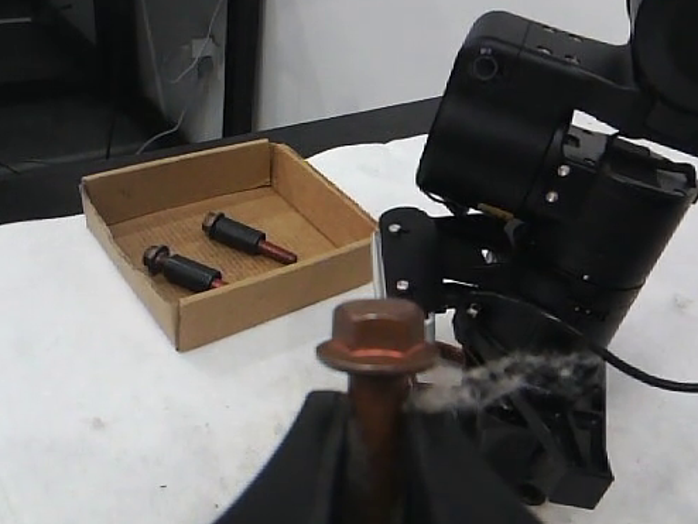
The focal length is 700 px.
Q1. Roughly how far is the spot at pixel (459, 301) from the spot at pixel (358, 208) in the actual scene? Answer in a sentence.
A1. I'd say 21.7 centimeters.

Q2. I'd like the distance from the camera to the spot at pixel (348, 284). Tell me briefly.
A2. Somewhere near 48.3 centimeters.

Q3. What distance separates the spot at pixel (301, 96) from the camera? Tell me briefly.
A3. Somewhere near 143.8 centimeters.

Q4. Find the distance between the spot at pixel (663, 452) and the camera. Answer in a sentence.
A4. Its depth is about 40.7 centimeters.

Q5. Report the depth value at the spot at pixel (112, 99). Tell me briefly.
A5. 217.7 centimeters, roughly.

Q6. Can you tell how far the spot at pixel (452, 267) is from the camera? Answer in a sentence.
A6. It's about 30.4 centimeters away.

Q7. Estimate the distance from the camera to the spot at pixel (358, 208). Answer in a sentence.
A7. The depth is 50.6 centimeters.

